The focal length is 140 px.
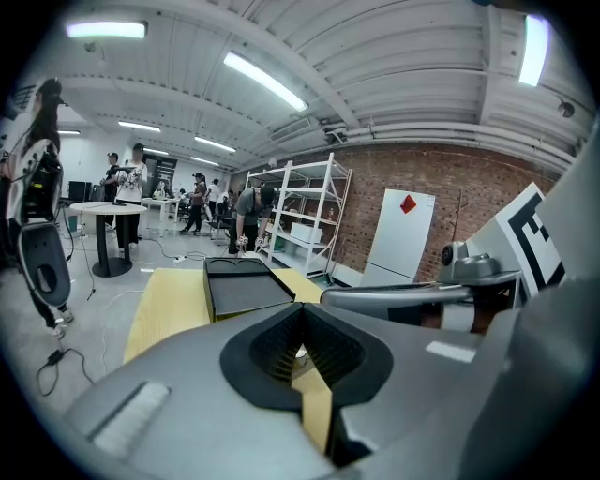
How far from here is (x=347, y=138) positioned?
448.9 cm

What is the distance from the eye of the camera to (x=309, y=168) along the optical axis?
15.509ft

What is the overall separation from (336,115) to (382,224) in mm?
4451

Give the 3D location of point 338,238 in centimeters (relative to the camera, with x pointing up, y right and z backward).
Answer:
(-4.7, 115.9, -519.6)

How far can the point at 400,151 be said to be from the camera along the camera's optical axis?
3774mm

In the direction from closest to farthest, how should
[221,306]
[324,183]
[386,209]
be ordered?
[221,306] → [386,209] → [324,183]

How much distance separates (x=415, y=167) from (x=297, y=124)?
14.511 feet

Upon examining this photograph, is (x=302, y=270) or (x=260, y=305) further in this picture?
(x=302, y=270)

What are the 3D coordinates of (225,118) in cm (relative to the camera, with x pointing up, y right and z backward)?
(530.4, -366.0, -473.0)

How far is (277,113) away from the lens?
4.773 metres

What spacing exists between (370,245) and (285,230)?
3888 mm

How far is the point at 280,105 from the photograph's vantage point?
4.218 meters

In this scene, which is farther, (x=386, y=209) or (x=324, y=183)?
(x=324, y=183)

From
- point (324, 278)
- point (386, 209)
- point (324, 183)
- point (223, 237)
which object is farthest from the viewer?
point (223, 237)

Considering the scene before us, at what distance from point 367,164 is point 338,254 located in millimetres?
3435

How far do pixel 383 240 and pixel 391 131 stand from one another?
357.7cm

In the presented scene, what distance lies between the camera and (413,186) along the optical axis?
11.696 feet

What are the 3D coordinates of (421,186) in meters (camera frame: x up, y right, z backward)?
(1.515, 3.354, -3.418)

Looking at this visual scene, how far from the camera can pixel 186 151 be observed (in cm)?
847.7

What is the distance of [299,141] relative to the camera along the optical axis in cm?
562.6

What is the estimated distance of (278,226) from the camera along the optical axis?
577.3 cm

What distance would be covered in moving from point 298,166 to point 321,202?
6.376ft
